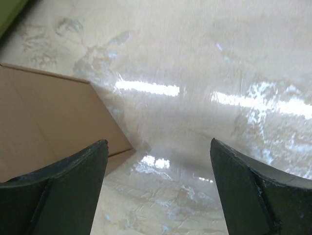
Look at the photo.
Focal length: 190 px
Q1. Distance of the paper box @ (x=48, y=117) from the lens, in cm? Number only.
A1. 15.4

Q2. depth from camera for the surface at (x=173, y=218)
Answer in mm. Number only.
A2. 208

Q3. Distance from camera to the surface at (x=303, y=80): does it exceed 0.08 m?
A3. Yes

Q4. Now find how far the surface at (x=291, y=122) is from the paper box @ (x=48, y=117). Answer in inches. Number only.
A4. 8.2

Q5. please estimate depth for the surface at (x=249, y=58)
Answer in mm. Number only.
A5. 182

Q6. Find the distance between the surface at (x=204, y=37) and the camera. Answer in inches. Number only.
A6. 7.7

